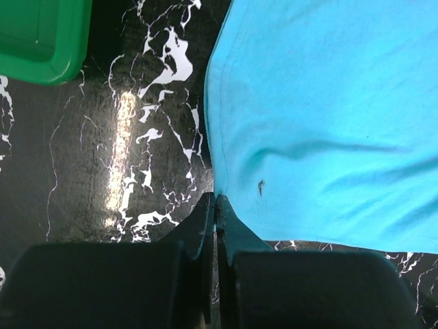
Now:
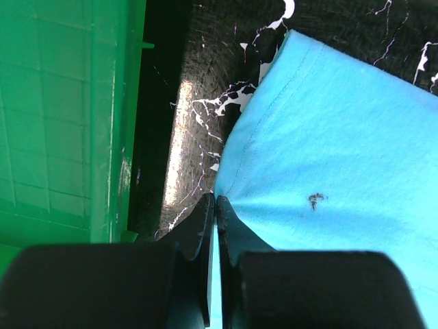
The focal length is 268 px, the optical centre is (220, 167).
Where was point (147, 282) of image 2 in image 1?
on the gripper
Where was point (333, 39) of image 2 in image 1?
out of view
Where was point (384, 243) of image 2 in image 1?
[333, 20]
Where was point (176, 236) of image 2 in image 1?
on the gripper
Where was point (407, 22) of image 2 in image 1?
out of view
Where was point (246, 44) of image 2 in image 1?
out of view
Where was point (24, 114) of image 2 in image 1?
out of view
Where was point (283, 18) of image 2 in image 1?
out of view
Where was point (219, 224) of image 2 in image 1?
on the gripper
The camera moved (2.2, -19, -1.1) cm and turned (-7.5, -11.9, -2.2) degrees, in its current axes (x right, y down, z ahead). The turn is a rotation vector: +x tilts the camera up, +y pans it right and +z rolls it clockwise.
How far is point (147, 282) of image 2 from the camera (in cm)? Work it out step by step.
Same point in image 1: it moves with the camera, so can't triangulate
Estimated depth ≈ 3.1 cm
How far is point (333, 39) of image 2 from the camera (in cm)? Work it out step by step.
Same point in image 1: out of view, so can't triangulate
Estimated depth ≈ 14.1 cm
